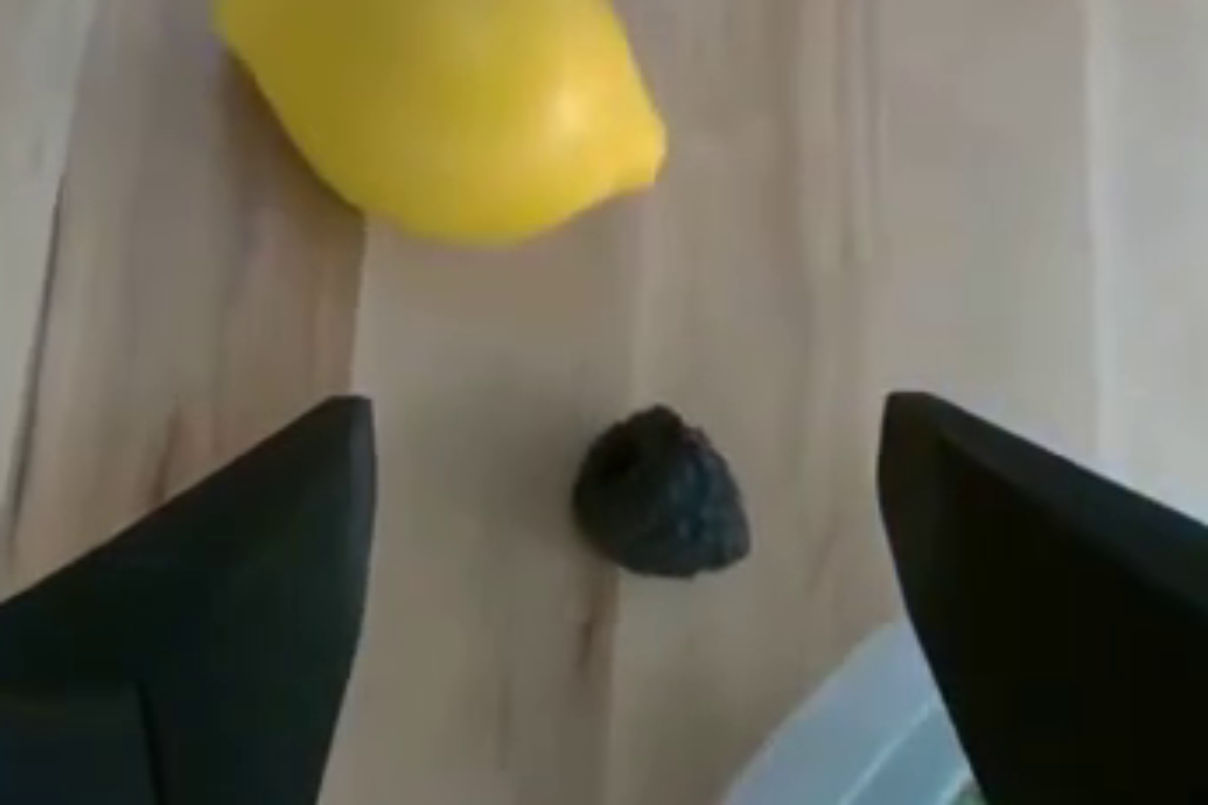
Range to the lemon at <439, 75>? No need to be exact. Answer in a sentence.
The depth at the lemon at <439, 75> is 14 centimetres.
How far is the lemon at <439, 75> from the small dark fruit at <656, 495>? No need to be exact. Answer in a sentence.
The straight-line distance between the lemon at <439, 75> and the small dark fruit at <656, 495> is 7 centimetres.
